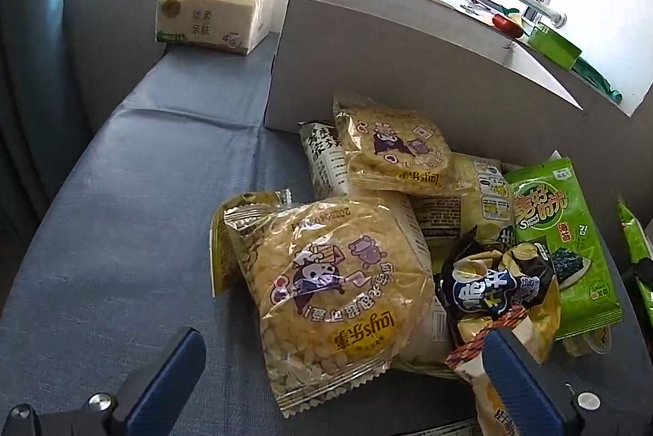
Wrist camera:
If this photo were mirrored top-to-bottom, would the tissue pack appear on the right or left of the green seaweed packet at (555, 235)?
Left
Wiping the photo from its right edge toward its left edge, which gets reached sooner, the green seaweed packet at (555, 235) or the tissue pack?
The green seaweed packet
Is the dark crumpled bag at (494, 284) less or more of a hazard to an arm working on the left side of the view than to one on the right?
Less
